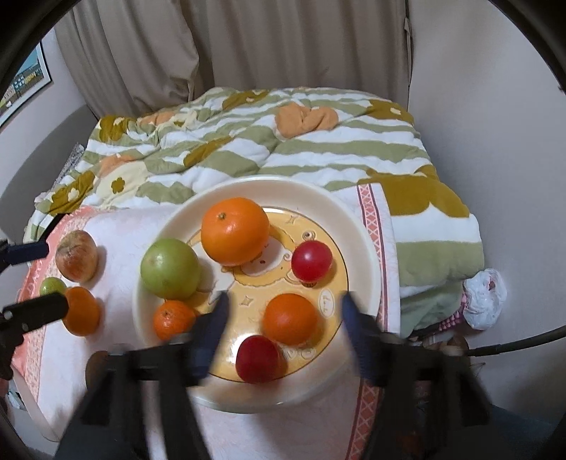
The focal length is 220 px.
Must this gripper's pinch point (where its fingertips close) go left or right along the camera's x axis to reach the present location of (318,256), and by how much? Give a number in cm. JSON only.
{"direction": "right", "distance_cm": 2.4}

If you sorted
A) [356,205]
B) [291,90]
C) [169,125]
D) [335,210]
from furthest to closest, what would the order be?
[291,90] → [169,125] → [356,205] → [335,210]

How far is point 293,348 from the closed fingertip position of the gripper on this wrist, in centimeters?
4.5

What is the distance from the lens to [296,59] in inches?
33.98

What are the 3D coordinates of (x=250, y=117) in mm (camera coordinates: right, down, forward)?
(-130, -485, 745)

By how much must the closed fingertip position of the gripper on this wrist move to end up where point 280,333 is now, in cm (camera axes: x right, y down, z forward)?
(-0.3, 1.9, -0.5)

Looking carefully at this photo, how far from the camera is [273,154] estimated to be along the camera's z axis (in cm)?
61.2

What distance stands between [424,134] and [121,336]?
3.817 ft

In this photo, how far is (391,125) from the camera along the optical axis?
1.986ft

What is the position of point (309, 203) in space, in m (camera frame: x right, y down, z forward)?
(0.024, -0.035, 0.199)

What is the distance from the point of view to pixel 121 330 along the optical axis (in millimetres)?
169

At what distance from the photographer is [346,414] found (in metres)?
0.11

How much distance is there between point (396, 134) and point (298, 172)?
14.56 inches

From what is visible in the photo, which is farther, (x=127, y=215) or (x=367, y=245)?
(x=127, y=215)

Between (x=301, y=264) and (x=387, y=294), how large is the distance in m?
0.07

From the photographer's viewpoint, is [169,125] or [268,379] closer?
[268,379]

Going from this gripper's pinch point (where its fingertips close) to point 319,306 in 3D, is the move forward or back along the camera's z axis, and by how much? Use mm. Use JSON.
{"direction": "forward", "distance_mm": 32}

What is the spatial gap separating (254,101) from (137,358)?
1071 mm

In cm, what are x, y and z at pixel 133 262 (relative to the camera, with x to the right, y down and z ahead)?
(-17.9, 2.5, 21.5)

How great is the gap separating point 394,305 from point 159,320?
0.18 m

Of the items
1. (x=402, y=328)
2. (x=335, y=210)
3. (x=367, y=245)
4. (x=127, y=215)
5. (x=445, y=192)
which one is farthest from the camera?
(x=402, y=328)

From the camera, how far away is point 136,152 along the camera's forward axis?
733mm

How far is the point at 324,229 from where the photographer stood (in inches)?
7.70

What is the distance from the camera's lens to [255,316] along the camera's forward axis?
163mm

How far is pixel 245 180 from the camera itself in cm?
20.9

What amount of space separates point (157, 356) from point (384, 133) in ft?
2.44

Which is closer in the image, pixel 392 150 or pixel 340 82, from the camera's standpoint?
pixel 392 150
